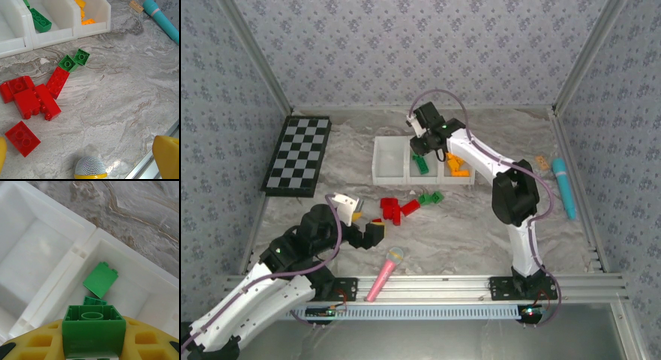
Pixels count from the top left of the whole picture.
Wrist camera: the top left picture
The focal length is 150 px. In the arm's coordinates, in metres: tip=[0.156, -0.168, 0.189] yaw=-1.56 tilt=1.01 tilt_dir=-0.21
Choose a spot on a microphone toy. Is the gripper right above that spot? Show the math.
Microphone toy: pixel (90, 167)
Where the gripper would land: (42, 162)
Offset right in the picture ≈ 0.066 m
Offset up in the picture ≈ -0.008 m
Picture right, in the arm's axes = (cos(yaw), sin(yaw)) = (cos(-1.56), sin(-1.56)) = (0.011, -1.000)
Picture up, in the arm's axes = (-sin(yaw), cos(yaw)) = (1.000, 0.011)
Move = offset right * picture right + offset up * picture up = 0.066 * (0.011, -1.000) + (-0.008) * (1.000, 0.011) = (-0.007, -0.066) m
Goal = tip + move = (0.156, -0.168) + (-0.007, -0.066) = (0.149, -0.234) m
Distance to move = sqrt((-0.007)^2 + (-0.066)^2) = 0.066 m
Lined up (within 0.02 m)? 0.066 >= 0.02, so no
